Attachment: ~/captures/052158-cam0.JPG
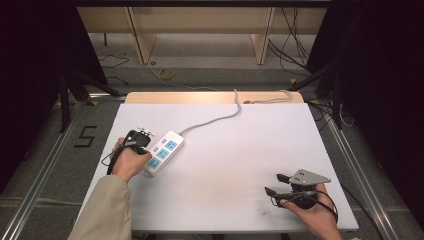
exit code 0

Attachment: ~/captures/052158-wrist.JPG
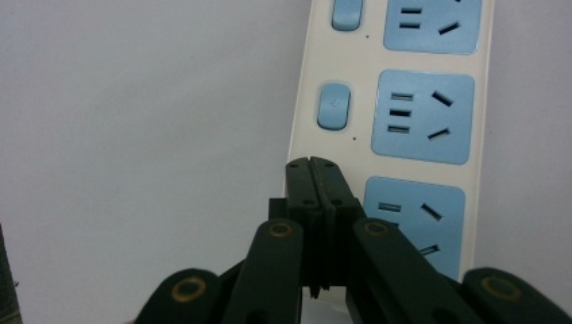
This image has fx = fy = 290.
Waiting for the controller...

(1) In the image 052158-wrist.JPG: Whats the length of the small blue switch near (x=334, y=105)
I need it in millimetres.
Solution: 19 mm
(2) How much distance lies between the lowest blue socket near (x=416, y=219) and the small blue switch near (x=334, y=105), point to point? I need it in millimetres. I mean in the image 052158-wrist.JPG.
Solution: 52 mm
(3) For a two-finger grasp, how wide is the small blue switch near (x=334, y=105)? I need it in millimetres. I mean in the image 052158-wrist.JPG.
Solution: 11 mm
